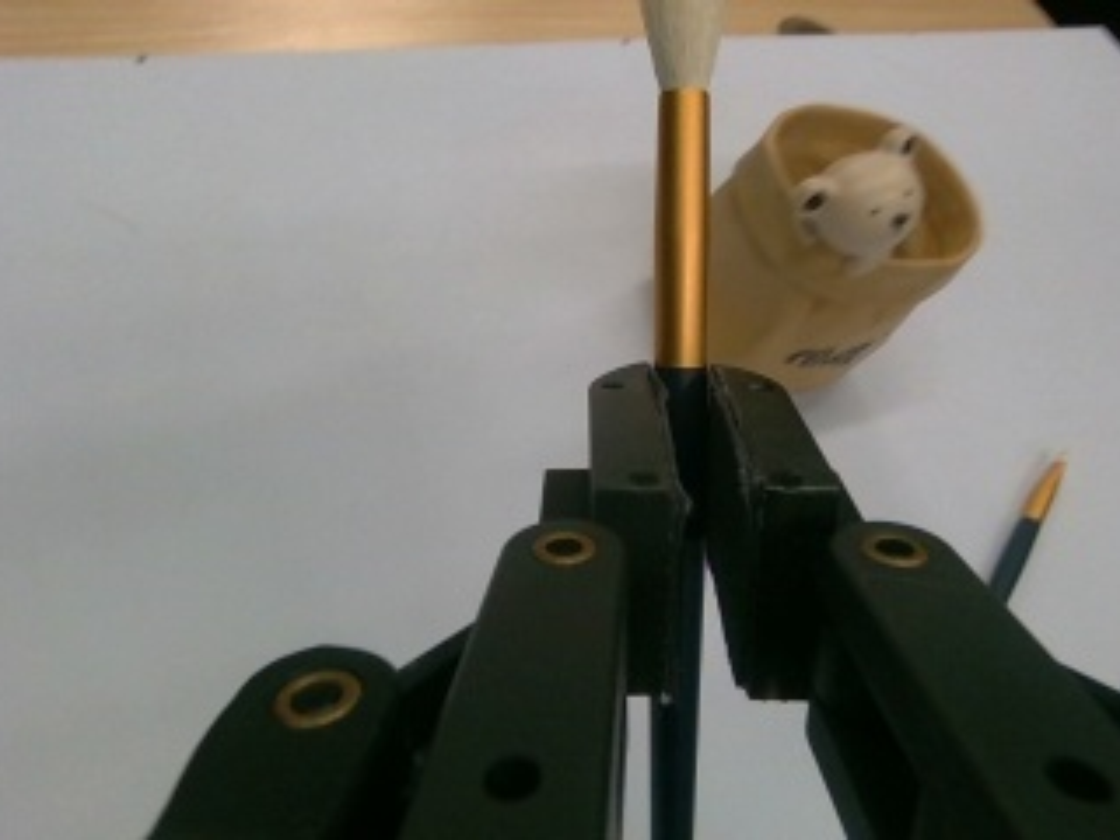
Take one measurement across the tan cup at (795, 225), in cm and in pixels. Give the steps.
Actual span: about 7.0 cm
Opposite edges: (735, 165), (894, 323)
Span in pixels = sqrt((894 - 735)^2 + (323 - 165)^2) = 224 px
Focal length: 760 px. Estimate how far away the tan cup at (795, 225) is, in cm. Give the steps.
Distance = focal length * actual span / span in pixels = 760 * 7.0 / 224 = 23.8 cm
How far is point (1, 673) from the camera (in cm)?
16.9
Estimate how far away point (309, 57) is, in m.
0.287
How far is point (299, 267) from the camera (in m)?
0.242
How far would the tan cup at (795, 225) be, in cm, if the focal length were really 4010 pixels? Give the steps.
Distance = focal length * actual span / span in pixels = 4010 * 7.0 / 224 = 125.3 cm
